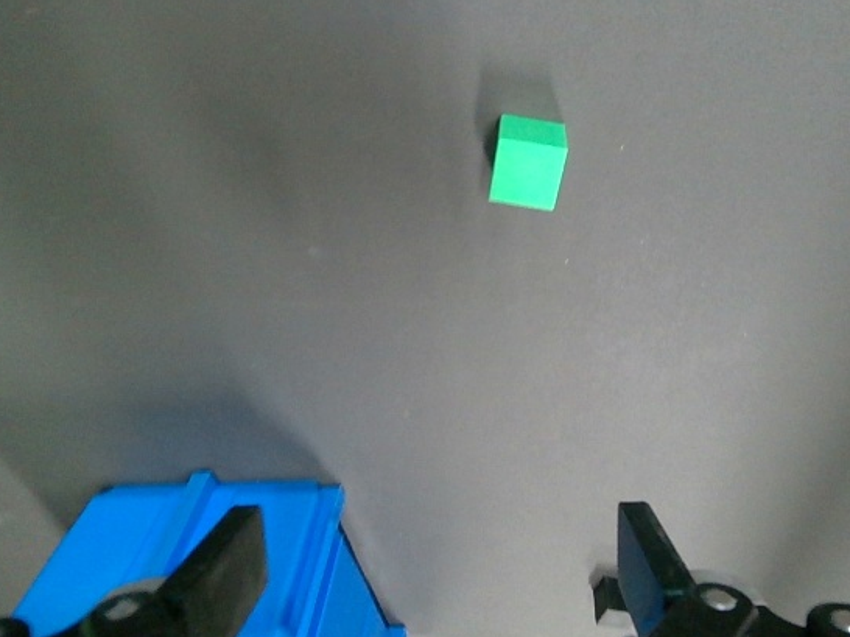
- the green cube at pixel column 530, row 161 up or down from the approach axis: Up
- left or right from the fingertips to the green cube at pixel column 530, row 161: Right
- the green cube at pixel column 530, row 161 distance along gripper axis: 153 mm
